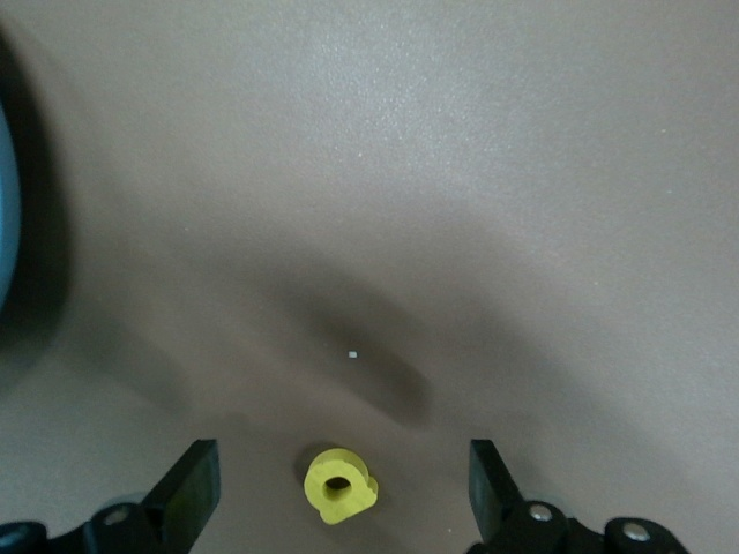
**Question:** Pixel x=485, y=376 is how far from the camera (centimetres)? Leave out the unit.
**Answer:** 16.4

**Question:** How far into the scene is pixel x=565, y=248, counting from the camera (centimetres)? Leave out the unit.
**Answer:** 15.3

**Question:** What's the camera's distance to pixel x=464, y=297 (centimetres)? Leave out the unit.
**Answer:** 15.8

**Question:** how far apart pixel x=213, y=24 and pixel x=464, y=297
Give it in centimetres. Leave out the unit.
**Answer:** 12.5

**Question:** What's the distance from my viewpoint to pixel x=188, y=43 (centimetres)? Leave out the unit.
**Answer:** 14.8

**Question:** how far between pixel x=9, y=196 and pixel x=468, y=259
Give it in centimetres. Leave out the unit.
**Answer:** 14.8

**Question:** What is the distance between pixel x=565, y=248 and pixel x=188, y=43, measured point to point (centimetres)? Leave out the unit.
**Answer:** 14.5

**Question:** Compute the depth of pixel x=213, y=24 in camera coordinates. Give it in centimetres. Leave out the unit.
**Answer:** 14.6

